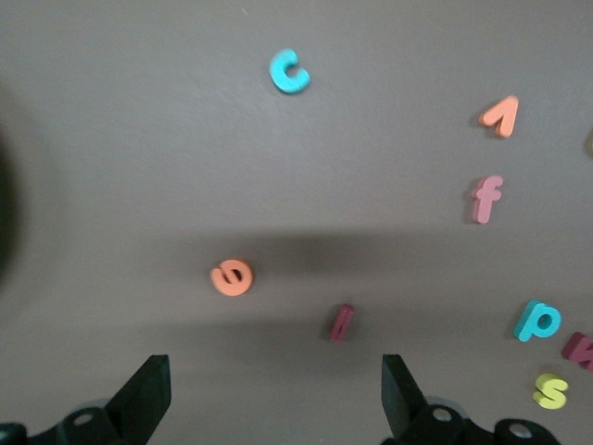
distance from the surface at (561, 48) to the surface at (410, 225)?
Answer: Approximately 15.6cm.
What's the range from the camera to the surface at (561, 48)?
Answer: Approximately 24.1cm.
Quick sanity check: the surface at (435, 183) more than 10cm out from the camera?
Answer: Yes.
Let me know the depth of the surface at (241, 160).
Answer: Approximately 24.2cm.
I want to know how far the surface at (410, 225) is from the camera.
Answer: Approximately 25.3cm.
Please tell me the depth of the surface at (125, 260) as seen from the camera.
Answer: Approximately 24.7cm.
